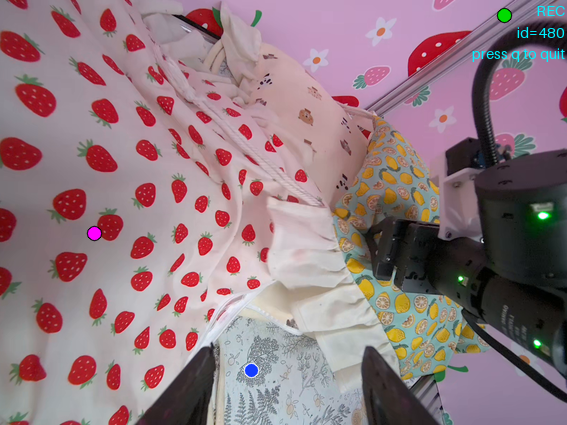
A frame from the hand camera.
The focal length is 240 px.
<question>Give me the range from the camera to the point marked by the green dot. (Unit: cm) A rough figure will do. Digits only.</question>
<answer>50</answer>
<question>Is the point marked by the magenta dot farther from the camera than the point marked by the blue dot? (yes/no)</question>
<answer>No</answer>
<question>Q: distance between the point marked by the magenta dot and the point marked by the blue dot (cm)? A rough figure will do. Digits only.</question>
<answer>26</answer>
